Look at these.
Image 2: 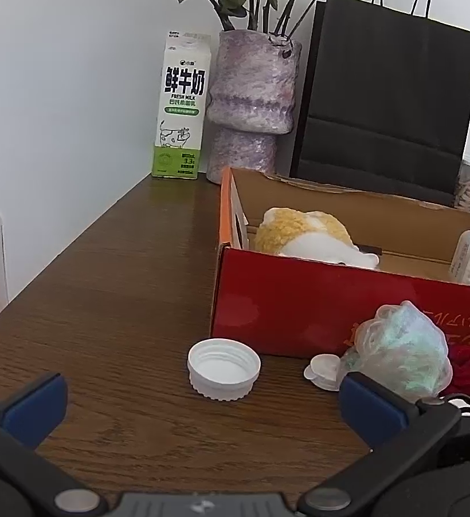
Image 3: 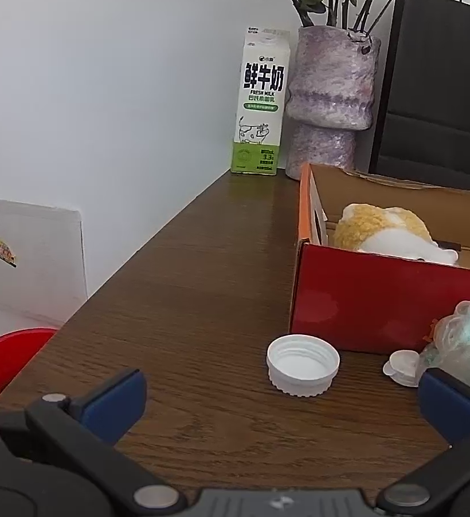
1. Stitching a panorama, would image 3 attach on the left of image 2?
Yes
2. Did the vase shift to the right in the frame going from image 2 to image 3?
Yes
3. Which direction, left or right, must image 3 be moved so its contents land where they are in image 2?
Left
